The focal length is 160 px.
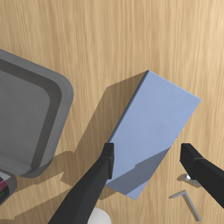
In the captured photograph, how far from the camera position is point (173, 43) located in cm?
16.7

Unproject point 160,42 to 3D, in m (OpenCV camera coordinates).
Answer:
(0.053, -0.075, 0.168)

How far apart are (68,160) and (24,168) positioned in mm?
54

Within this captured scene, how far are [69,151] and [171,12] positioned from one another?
19.9 centimetres

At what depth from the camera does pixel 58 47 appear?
0.18 metres

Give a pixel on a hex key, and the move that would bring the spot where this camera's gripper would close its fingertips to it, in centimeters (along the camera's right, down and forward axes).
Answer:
(190, 202), offset (6.8, 7.9, 4.4)

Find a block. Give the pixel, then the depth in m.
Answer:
[147,131], 0.158 m

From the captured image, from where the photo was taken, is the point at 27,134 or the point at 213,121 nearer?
the point at 213,121

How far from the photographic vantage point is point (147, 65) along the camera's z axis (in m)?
0.17

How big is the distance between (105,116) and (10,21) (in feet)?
0.48

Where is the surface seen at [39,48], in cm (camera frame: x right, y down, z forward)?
(-8.0, -7.1, 18.4)

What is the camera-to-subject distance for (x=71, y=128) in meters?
0.20

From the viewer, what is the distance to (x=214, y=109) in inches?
6.94

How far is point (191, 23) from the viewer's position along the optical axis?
160 millimetres

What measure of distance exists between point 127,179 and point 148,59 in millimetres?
133

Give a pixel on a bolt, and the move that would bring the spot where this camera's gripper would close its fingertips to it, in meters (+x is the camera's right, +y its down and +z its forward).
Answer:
(188, 179), offset (0.060, 0.043, 0.032)

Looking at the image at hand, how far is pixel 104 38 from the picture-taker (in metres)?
0.17

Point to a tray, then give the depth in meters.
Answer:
[18, 111], 0.201 meters

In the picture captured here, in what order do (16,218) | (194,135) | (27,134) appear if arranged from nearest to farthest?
(194,135) → (27,134) → (16,218)

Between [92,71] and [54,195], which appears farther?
[54,195]

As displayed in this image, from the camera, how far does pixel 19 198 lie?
23.3 centimetres
